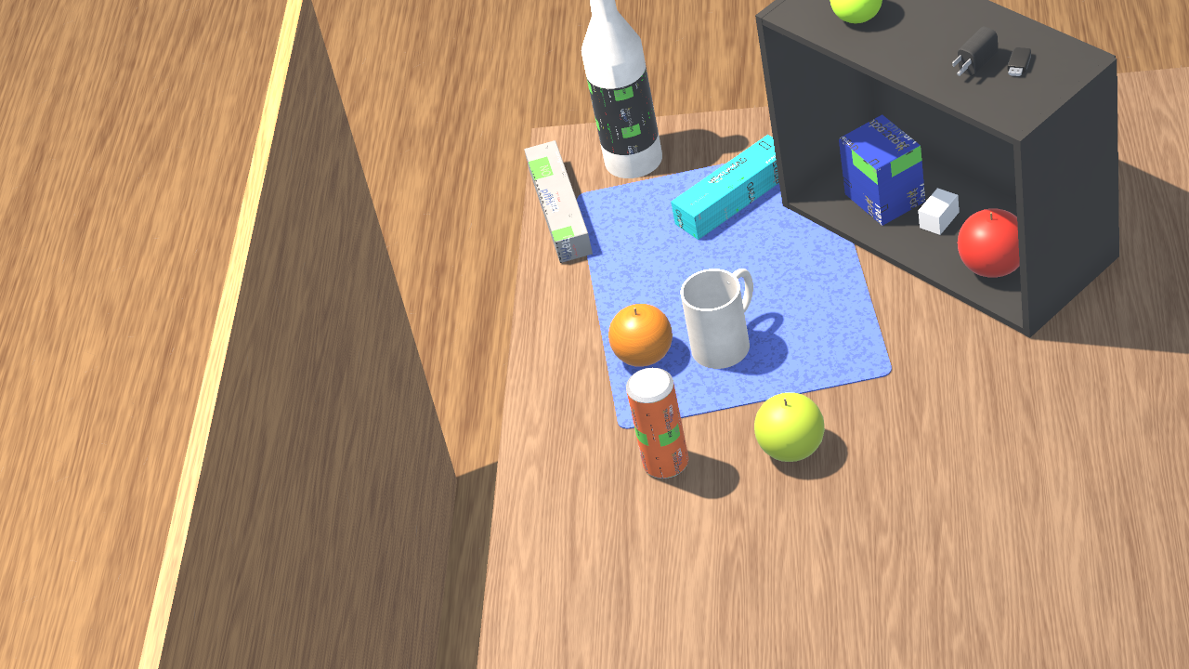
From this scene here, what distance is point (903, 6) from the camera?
2.78 meters

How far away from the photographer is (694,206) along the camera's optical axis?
2990mm

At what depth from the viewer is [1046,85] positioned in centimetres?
264.6

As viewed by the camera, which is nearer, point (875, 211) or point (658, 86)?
point (875, 211)

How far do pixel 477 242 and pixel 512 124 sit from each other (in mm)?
305

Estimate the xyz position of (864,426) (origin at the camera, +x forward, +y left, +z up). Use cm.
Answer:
(274.4, -30.7, -10.5)

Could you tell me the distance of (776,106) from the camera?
9.534ft

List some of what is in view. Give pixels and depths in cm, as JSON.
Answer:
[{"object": "mug", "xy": [717, 316], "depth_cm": 278.3}, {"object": "box", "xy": [727, 190], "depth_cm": 300.2}]

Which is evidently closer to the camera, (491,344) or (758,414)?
(758,414)

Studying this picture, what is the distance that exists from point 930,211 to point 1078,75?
0.33 metres

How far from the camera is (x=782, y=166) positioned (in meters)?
2.97

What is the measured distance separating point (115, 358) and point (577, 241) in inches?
52.72

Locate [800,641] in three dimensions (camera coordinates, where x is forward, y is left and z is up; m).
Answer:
(2.545, -0.217, -0.323)

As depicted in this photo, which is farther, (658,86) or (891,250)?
(658,86)

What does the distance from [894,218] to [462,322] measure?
119.6cm

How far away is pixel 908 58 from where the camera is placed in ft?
8.91

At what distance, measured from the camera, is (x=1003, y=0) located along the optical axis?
14.310 feet

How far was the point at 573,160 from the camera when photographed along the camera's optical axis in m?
3.15
